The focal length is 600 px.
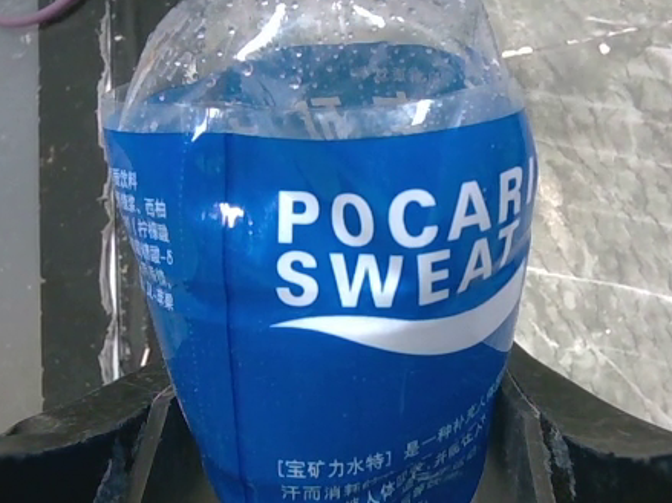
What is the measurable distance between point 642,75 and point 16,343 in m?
0.42

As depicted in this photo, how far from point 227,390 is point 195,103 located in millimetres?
34

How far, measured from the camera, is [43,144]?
42.5 centimetres

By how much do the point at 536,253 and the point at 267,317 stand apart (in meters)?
0.29

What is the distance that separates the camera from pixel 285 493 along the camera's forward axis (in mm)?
74

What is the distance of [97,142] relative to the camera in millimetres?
413

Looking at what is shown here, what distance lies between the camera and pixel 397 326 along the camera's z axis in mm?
66

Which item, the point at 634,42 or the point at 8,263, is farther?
the point at 8,263

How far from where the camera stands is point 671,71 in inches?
13.05

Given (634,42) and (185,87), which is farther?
(634,42)

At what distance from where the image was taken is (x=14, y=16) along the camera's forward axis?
0.46m

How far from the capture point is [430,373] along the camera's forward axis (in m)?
0.07

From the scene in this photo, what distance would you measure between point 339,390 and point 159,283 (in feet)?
0.08

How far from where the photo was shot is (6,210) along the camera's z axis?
42.3 cm

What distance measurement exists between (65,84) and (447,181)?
0.43 metres

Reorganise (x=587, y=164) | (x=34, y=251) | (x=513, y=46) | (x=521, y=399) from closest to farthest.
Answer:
(x=521, y=399) < (x=587, y=164) < (x=513, y=46) < (x=34, y=251)

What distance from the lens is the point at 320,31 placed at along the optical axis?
0.07 m

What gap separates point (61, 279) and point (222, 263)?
0.37 m

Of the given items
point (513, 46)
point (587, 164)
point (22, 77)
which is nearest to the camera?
point (587, 164)

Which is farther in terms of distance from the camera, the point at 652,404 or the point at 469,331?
the point at 652,404

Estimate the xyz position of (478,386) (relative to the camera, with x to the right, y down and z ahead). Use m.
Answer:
(0.019, 0.018, 0.079)

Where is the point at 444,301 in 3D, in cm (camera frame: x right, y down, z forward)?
(1.2, 0.6, 6.7)

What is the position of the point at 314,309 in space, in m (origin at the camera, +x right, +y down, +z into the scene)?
(-0.002, 0.006, 0.066)
